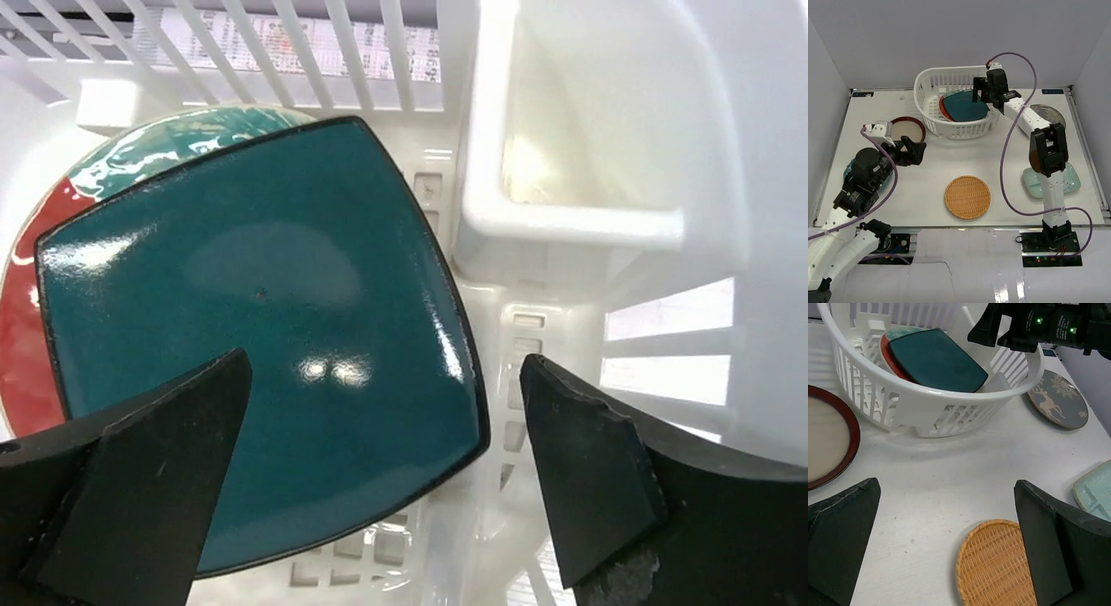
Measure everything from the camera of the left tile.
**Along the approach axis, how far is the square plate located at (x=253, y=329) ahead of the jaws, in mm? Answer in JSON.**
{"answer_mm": 46}

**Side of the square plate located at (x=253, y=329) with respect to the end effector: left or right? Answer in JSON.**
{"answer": "left"}

